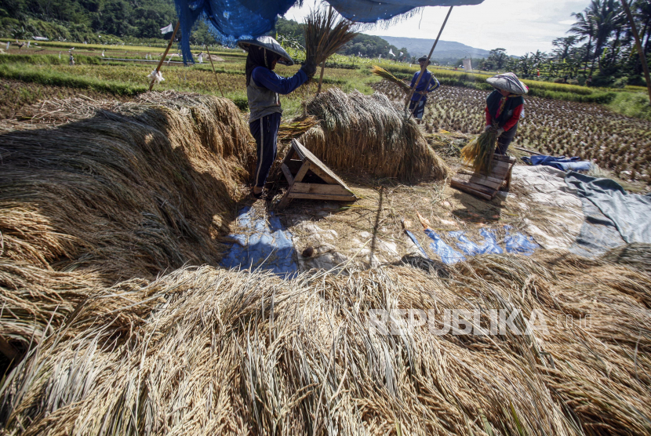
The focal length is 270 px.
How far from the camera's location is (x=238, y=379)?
1.10 meters

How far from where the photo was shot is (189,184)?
3047 millimetres

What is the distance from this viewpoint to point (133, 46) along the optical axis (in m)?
35.6

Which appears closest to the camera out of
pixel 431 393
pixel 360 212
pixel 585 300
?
pixel 431 393

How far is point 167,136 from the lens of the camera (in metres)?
3.05

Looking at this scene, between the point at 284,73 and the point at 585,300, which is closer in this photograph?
the point at 585,300

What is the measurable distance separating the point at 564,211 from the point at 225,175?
5.28m

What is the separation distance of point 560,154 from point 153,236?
934 centimetres

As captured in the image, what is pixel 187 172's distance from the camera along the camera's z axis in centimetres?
308

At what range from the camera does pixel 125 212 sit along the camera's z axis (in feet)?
6.66

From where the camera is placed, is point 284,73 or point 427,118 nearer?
point 427,118

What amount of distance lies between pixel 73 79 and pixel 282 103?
6.12 m

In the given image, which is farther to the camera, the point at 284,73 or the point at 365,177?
the point at 284,73

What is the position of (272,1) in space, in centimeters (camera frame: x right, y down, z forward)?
(-58, -238, 300)

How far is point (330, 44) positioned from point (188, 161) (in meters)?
2.60

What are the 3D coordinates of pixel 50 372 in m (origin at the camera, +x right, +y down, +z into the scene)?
(-0.94, 0.53, 0.94)

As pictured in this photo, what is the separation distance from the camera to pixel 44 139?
2.18 meters

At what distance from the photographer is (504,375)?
1.19 meters

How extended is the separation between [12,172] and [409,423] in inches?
102

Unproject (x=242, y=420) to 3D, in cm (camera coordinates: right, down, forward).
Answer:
(-30, 74, 100)

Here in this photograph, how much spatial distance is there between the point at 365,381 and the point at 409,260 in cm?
186

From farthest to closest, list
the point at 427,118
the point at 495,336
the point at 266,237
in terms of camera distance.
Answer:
1. the point at 427,118
2. the point at 266,237
3. the point at 495,336

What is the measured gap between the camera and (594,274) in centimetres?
197
